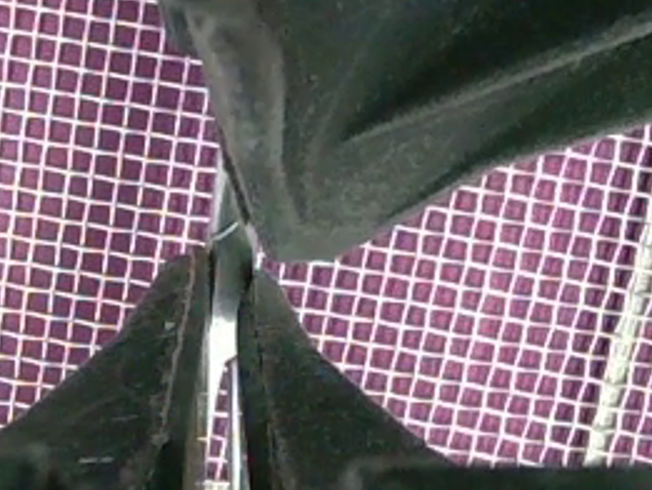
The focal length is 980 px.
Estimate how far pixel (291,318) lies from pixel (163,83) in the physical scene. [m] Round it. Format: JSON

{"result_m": 0.08}

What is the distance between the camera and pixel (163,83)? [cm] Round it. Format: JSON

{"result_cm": 19}

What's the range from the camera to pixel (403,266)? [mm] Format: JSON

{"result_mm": 203}

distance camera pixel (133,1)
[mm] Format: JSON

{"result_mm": 182}

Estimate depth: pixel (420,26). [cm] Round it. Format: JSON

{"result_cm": 8}

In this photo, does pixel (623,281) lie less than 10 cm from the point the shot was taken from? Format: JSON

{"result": false}

